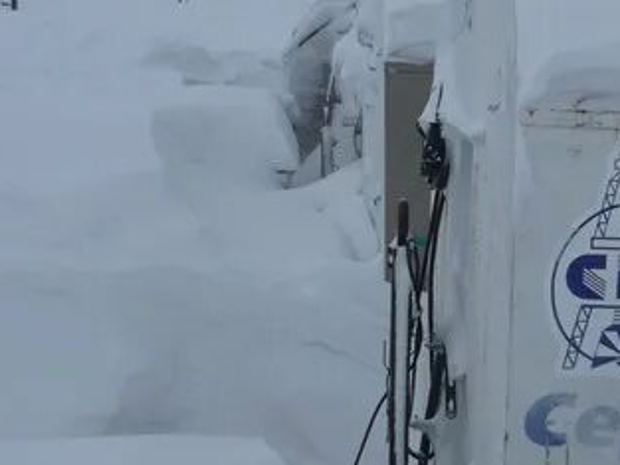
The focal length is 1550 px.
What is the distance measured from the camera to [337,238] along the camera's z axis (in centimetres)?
1352

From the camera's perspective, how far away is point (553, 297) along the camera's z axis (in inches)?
199

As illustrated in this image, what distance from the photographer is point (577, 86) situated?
196 inches

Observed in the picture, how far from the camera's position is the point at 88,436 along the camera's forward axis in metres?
7.86

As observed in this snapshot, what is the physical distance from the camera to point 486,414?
5.67 meters

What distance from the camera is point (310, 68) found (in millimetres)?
21133

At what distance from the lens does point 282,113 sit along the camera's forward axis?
1972 centimetres

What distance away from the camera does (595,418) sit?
5.11 metres

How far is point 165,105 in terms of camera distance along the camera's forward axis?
1869 centimetres
